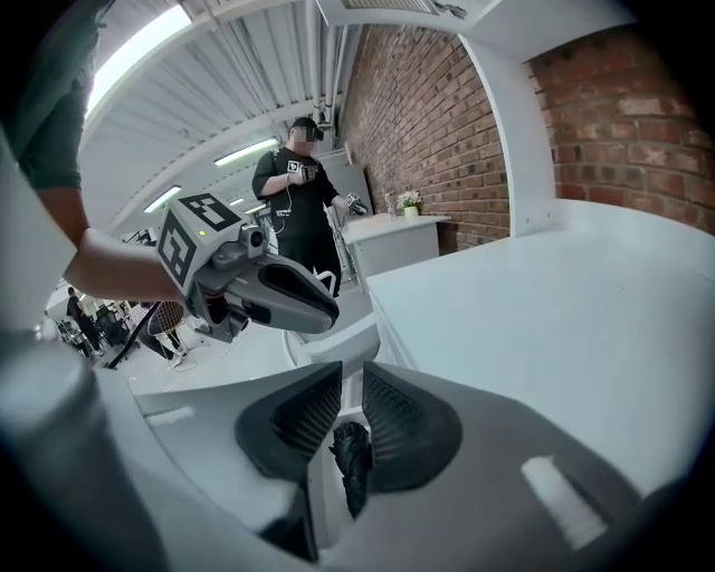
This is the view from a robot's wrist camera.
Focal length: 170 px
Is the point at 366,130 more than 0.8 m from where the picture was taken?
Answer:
yep
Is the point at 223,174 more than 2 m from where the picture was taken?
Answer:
yep
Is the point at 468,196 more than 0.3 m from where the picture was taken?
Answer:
yep
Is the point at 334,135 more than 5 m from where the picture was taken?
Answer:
nope
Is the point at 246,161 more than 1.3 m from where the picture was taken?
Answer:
yep
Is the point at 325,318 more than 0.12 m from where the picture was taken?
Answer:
yep
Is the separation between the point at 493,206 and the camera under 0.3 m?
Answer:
nope
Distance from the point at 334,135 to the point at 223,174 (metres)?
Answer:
It comes to 2.89 m.
